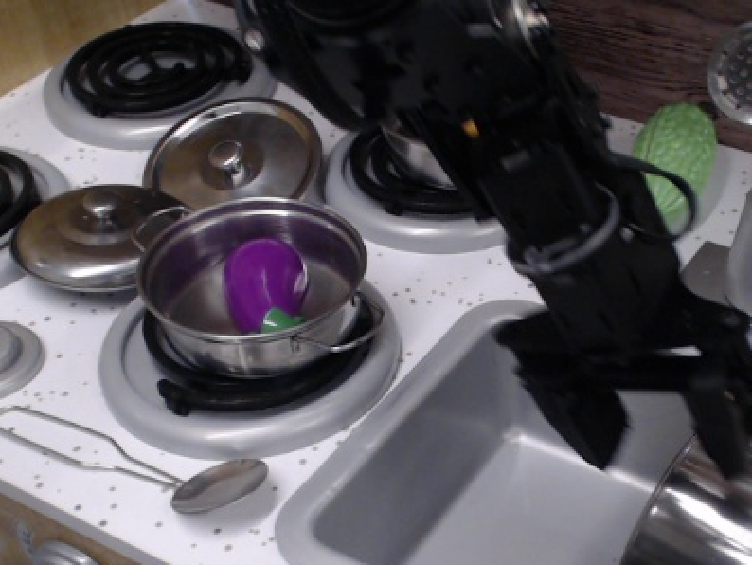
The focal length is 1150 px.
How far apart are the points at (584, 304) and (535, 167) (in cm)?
5.3
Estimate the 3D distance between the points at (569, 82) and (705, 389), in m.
0.108
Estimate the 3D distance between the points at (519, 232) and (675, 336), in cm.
6.3
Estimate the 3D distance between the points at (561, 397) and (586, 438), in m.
0.023
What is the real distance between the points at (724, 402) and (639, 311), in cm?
4.2
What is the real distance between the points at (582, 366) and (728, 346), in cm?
5.9
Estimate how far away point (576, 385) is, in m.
0.426
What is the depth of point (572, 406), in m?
0.428
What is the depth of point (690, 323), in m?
0.381
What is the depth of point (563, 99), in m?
0.330
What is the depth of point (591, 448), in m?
0.440
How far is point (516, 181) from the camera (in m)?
0.345
